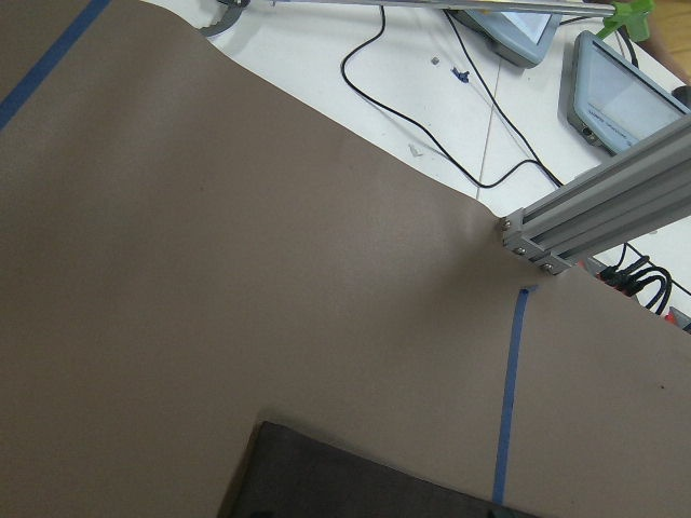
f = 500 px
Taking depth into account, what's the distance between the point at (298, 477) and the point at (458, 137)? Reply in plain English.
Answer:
Close to 48.0 cm.
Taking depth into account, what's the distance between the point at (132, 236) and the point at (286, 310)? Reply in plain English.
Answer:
Close to 10.7 cm.
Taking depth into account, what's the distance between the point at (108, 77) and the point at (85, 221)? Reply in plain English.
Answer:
Close to 10.7 cm.
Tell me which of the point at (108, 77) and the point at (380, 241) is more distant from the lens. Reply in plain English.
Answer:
The more distant is the point at (380, 241).
